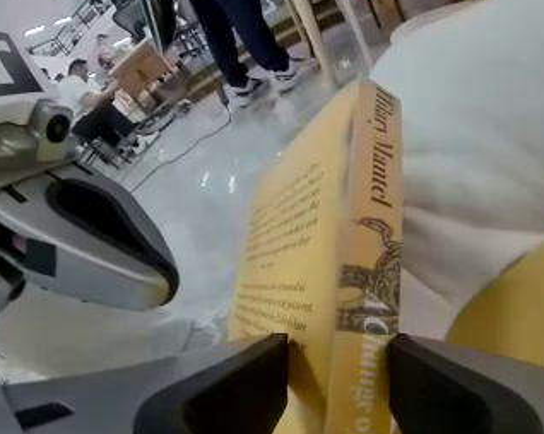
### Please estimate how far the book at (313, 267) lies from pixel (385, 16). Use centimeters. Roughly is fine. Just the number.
172

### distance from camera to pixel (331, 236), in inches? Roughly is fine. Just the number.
4

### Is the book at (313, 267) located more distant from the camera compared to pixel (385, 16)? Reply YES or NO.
NO

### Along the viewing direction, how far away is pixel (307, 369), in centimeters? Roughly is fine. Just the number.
9

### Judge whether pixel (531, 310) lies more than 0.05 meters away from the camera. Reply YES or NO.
YES

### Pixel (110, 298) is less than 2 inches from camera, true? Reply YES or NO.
NO

